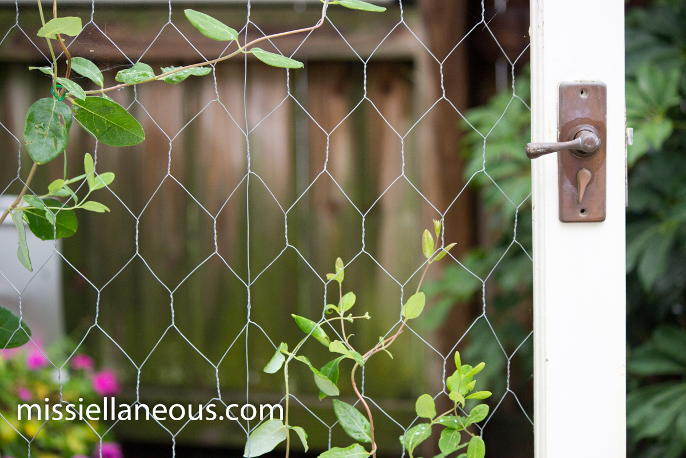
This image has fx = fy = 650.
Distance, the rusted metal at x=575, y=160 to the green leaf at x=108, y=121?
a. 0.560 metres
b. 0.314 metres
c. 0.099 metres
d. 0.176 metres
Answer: b.
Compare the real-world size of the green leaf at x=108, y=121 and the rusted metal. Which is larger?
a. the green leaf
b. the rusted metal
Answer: b.
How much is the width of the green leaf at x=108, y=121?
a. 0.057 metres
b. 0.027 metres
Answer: b.
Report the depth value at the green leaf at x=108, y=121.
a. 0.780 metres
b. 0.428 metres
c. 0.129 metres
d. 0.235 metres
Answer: b.
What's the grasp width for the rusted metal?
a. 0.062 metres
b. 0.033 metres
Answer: b.
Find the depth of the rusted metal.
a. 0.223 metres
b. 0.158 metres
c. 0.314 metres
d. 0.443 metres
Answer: d.
